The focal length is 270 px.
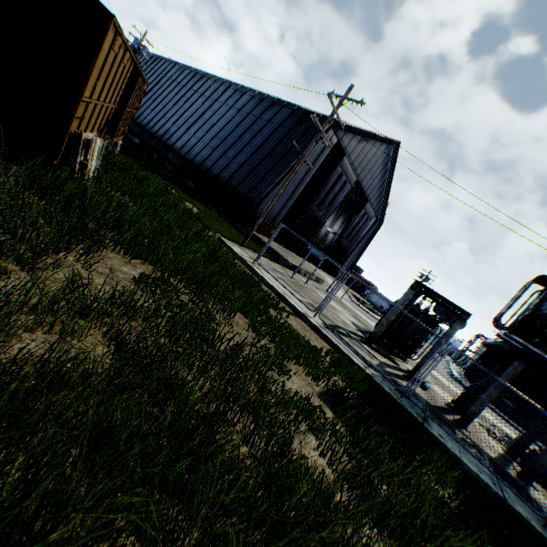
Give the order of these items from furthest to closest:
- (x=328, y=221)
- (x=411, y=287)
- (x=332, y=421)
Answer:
(x=328, y=221) > (x=411, y=287) > (x=332, y=421)

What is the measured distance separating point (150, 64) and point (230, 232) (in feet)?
127

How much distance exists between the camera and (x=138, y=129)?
3347cm

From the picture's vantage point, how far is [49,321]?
8.64ft

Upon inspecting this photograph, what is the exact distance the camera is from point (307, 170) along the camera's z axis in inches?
937

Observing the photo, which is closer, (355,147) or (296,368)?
(296,368)

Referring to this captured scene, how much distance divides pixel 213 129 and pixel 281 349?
2772 centimetres

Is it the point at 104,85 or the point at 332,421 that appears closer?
the point at 332,421

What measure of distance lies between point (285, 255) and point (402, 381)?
12058mm

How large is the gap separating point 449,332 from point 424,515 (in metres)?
9.27

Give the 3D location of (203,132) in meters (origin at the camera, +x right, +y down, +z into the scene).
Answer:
(-7.12, -14.47, 27.97)

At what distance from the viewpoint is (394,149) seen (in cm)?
3123

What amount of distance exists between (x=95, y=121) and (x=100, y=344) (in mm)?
7817

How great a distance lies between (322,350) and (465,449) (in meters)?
4.54

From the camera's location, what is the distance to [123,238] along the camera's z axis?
510 cm

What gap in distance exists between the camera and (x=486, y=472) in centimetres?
727

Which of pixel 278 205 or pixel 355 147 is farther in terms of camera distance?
pixel 355 147

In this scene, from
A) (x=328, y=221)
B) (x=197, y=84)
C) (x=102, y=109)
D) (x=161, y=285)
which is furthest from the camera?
(x=328, y=221)

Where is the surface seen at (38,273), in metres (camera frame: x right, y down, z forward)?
(-2.64, 0.00, 3.08)

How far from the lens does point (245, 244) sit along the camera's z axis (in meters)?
16.1

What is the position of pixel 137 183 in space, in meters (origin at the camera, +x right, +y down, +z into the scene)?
(-5.11, -3.38, 10.26)

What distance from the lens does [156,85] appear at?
1415 inches

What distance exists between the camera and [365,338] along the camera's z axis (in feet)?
45.0
